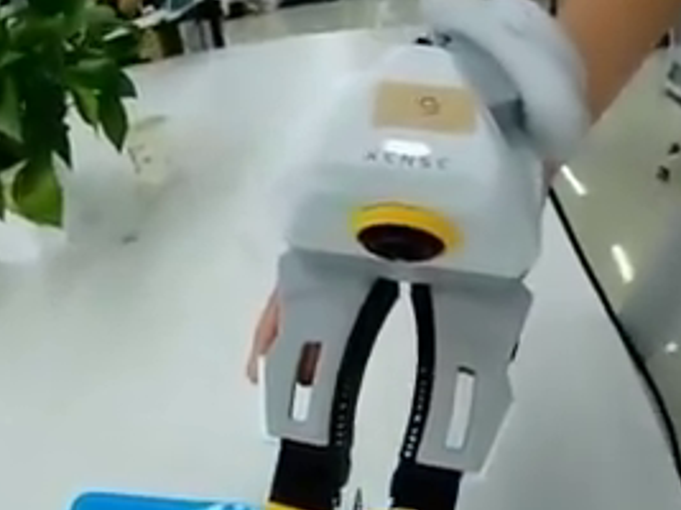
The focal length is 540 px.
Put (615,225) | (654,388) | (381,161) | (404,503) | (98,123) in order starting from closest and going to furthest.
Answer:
(381,161), (404,503), (654,388), (98,123), (615,225)

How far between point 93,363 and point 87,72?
29.0cm

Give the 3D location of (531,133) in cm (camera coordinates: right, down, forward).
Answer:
(5.2, -3.3, 13.7)

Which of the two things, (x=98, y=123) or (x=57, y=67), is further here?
(x=98, y=123)

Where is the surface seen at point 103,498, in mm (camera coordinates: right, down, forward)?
(-130, 132, 252)

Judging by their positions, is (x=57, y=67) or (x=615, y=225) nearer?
(x=57, y=67)

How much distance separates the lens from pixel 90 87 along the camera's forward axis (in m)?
0.491

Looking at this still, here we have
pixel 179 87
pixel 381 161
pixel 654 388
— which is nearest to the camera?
pixel 381 161

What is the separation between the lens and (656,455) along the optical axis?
0.284 metres

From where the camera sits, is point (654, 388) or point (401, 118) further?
point (654, 388)

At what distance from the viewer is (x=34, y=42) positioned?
18.26 inches

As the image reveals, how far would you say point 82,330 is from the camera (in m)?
0.466

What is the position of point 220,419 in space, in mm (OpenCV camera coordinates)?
(-86, 116, 363)

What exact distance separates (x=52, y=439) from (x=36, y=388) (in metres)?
0.069

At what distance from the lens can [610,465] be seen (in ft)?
0.941

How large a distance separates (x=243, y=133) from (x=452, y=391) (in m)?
0.766

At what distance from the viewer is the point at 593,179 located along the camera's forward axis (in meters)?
2.174

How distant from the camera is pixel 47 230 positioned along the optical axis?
1.964 ft

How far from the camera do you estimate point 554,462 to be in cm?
29.8

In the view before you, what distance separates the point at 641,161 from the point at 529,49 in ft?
8.475

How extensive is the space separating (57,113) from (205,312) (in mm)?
272

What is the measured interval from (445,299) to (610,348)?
0.266 m

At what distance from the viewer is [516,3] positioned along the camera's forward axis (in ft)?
0.429
